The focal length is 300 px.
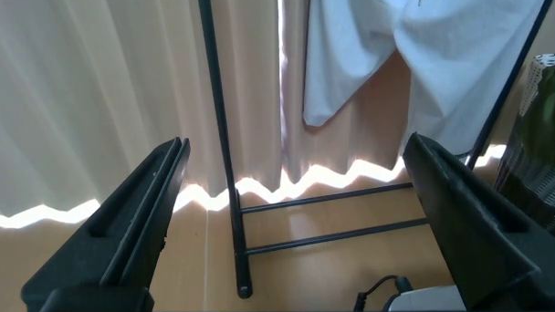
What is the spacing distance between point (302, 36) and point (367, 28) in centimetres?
17.0

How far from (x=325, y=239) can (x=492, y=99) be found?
22.09 inches

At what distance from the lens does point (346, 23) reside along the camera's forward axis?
2.265 ft

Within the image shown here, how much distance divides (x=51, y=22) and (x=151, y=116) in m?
0.300

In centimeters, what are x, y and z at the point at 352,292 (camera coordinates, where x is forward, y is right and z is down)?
(79.2, 20.0, 36.4)

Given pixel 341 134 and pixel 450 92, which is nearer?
pixel 450 92

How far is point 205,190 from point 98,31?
56.6 centimetres

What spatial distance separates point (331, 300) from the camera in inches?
30.63

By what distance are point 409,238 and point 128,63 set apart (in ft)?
3.075

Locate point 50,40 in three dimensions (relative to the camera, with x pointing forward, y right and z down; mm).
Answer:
(684, -527, -268)

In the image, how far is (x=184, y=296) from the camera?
813 mm

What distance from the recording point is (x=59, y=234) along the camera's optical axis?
1.003 metres

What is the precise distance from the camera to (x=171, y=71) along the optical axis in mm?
786

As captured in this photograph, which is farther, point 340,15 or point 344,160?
point 344,160

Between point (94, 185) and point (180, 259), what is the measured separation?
0.377 meters

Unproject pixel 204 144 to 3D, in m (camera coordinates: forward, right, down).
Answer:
(0.918, -0.228, -0.036)

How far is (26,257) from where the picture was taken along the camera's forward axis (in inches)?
37.02

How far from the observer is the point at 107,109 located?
0.822 meters

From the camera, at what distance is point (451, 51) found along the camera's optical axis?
22.48 inches

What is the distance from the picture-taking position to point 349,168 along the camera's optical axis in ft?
3.523
